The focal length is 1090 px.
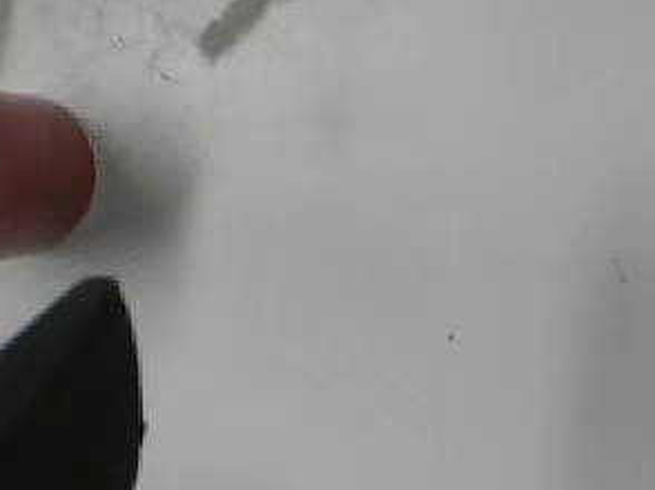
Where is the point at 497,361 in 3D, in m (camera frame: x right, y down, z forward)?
(0.060, 0.041, 0.383)

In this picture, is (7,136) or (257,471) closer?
(7,136)

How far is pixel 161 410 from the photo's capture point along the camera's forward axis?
1.320 feet

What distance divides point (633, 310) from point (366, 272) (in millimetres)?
94

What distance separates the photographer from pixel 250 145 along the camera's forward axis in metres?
0.389

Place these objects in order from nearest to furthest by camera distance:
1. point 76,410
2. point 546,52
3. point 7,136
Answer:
point 76,410
point 7,136
point 546,52

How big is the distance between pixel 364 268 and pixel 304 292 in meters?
0.023

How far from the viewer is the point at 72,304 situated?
4.45 inches

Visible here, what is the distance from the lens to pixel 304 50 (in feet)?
1.256

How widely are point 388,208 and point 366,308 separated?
0.036 meters

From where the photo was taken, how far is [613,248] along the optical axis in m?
0.374

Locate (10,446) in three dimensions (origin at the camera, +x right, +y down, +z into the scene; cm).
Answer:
(-2.5, 1.5, 9.1)

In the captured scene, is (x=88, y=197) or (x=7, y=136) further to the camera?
(x=88, y=197)

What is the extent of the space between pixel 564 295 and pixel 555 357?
2.2 centimetres

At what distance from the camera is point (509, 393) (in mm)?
384

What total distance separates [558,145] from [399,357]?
0.304 ft

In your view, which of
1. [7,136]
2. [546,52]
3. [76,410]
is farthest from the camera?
[546,52]

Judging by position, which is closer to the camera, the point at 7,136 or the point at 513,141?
the point at 7,136

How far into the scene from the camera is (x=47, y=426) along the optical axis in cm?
9.8

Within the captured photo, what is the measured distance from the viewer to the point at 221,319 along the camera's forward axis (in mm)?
396

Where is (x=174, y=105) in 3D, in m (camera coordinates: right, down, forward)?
(-0.054, -0.049, 0.391)

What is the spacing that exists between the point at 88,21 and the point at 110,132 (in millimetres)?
40

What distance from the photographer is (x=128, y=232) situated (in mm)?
398
